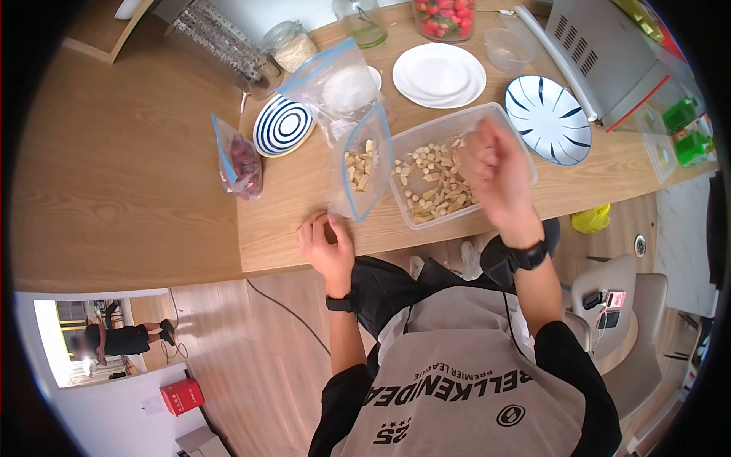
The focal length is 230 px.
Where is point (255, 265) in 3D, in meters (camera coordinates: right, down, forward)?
(-0.259, 0.083, 0.495)

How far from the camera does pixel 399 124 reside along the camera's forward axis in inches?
16.13

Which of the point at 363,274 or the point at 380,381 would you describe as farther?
the point at 363,274

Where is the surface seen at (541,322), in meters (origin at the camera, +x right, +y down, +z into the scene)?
(0.287, 0.153, 0.281)

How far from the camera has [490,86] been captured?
36.1cm

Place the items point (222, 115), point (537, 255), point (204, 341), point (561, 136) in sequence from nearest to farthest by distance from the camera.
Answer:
point (537, 255)
point (561, 136)
point (222, 115)
point (204, 341)

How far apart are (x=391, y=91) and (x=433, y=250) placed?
0.907 metres

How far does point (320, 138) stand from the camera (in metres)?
0.462

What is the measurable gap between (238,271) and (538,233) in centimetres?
58.6

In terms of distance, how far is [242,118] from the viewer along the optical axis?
21.93 inches

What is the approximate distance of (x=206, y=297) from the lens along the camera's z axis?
66.90 inches

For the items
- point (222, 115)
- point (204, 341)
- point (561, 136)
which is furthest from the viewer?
point (204, 341)

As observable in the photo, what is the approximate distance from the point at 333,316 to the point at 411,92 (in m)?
0.454

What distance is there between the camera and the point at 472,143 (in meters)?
0.225

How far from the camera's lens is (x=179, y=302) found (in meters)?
1.836

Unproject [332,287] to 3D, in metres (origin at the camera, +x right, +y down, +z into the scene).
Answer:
(-0.062, 0.104, 0.408)

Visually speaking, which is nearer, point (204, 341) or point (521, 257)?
point (521, 257)

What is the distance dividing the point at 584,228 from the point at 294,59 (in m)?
1.481

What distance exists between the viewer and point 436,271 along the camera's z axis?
2.133 feet

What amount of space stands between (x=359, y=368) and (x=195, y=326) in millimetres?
2280

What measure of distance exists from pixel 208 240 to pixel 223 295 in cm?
154.6

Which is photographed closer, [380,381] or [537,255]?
[537,255]

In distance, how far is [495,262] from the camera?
0.809ft
